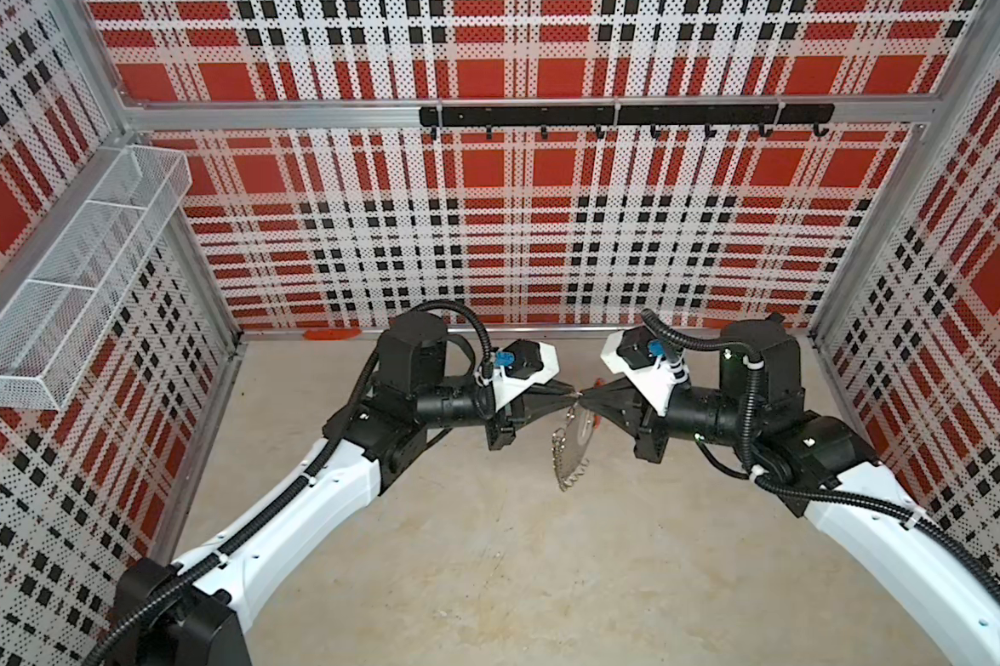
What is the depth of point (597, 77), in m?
0.902
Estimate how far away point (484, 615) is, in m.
0.884
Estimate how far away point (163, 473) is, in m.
1.054
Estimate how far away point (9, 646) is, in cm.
71.5
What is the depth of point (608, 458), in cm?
105.6
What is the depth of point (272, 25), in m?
0.845
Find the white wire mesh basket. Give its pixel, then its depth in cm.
(43, 342), 71.0 cm
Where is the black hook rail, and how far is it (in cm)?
(600, 117), 91.3 cm
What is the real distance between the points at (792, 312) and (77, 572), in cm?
128.7
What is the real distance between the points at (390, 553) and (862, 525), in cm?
66.1
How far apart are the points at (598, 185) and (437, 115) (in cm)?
30.5
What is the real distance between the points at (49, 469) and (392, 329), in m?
0.530
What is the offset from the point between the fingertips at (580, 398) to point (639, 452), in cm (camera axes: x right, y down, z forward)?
5.6, 5.6, -5.1
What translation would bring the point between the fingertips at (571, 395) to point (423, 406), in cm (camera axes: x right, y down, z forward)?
-16.1, 1.1, -6.8
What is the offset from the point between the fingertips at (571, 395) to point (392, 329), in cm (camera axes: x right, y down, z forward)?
-18.5, -6.4, -11.3
